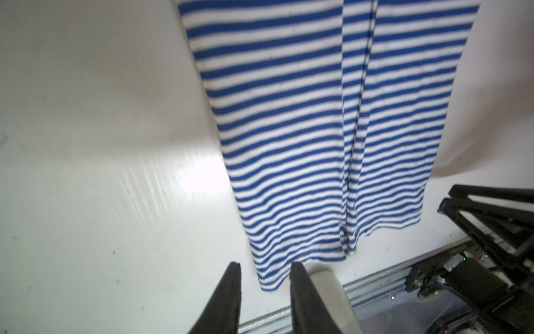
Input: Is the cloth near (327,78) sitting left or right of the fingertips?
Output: Right.
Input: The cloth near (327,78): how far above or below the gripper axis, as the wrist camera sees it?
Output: Up: 8 centimetres.
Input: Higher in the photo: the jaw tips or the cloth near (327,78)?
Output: The cloth near (327,78).
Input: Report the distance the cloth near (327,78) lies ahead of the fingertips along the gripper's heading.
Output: 8 centimetres.
